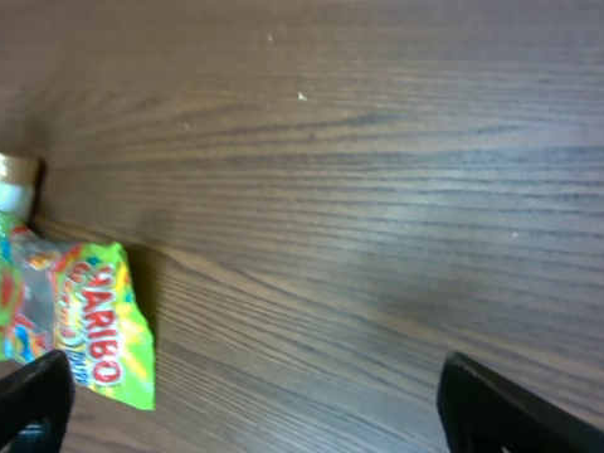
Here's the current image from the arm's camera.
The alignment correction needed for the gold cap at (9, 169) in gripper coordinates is 22.0 centimeters left and 3.4 centimeters down.
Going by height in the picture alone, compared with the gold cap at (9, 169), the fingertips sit lower.
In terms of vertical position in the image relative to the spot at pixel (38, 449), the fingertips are further up.
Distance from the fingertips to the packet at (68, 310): 25.9 centimeters.
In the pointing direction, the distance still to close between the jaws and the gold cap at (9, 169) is 27.7 centimeters.
